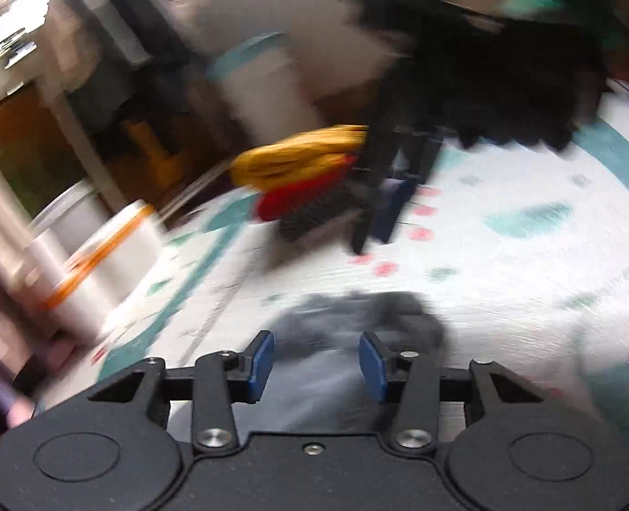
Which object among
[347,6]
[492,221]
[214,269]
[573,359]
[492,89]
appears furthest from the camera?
[347,6]

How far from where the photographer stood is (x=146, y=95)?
1.04m

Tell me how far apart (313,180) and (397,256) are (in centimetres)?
17.9

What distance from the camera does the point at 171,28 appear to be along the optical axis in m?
0.98

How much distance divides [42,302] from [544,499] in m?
1.00

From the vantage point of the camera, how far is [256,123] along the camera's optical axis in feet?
4.21

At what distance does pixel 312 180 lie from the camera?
0.49 m

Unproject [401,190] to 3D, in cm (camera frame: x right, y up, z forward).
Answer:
(6.4, 4.7, 23.7)

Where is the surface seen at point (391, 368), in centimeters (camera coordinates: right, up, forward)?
(2.4, -3.5, 9.8)

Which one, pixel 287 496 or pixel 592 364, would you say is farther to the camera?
pixel 592 364

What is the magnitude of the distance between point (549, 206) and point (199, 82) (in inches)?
52.13

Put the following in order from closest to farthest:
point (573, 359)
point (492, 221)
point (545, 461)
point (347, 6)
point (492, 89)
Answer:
point (545, 461) → point (492, 89) → point (573, 359) → point (492, 221) → point (347, 6)

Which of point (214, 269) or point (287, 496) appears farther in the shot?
point (214, 269)

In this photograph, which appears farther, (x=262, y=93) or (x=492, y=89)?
(x=262, y=93)

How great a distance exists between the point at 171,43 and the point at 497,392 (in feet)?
4.52

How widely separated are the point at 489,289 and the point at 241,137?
151.0cm

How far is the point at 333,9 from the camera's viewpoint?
3.675 feet

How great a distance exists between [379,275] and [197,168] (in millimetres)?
1548

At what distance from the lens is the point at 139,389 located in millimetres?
73

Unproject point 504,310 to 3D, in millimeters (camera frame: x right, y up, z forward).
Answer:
(158, -45, 244)

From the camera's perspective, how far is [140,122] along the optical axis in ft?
4.14

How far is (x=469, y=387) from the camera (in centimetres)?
8.4

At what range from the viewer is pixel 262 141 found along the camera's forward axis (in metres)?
1.35
